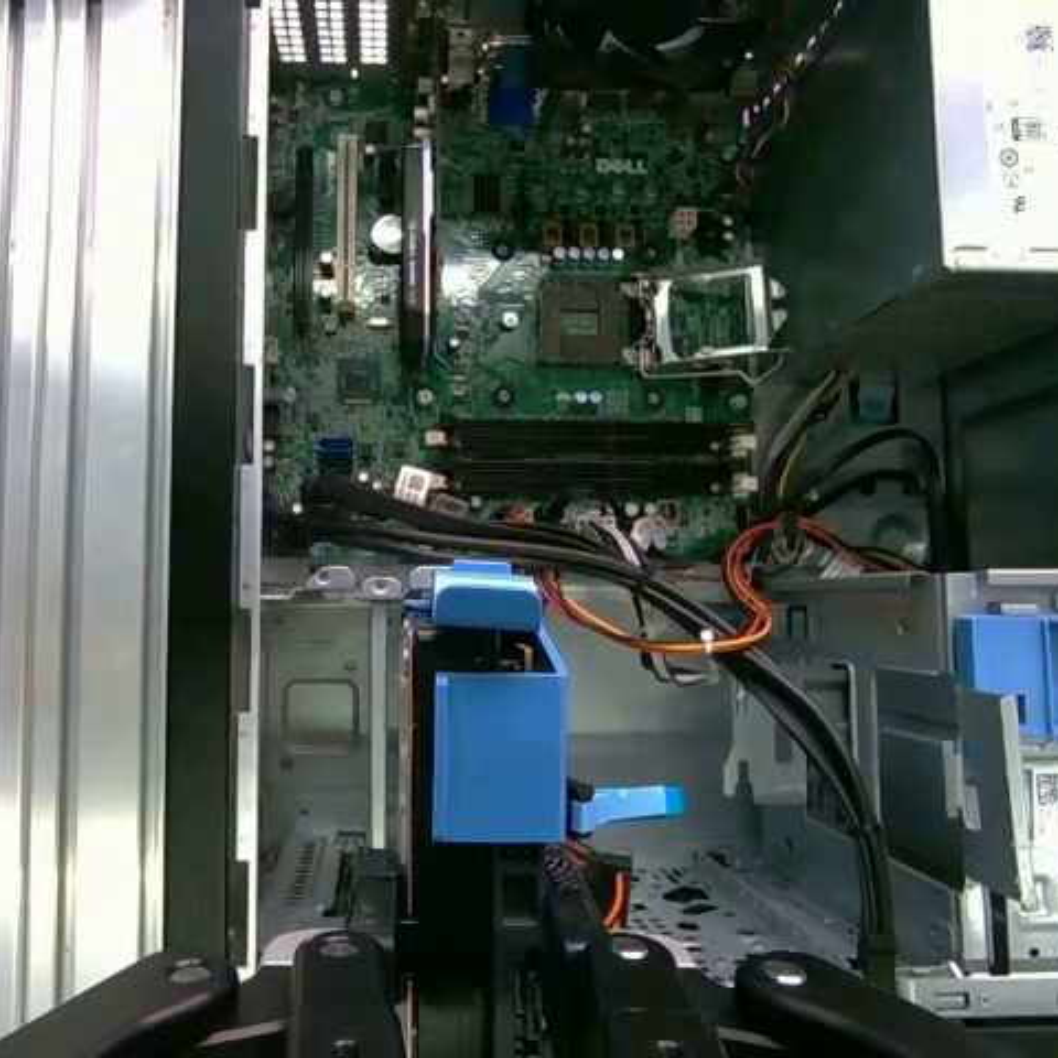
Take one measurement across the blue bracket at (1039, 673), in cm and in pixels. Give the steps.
Physical span ≈ 3.8 cm
Opposite edges: (1039, 616), (1039, 735)
Span in the image = 735 − 616 = 119 px
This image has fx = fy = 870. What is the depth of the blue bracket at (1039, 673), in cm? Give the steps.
Depth = focal length × physical span ÷ span in the image = 870 × 3.8 ÷ 119 = 27.8 cm
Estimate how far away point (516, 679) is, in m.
0.128
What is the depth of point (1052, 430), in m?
0.375
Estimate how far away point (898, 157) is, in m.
0.324
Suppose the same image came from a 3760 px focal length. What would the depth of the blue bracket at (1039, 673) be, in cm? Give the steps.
Depth = focal length × physical span ÷ span in the image = 3760 × 3.8 ÷ 119 = 120.1 cm
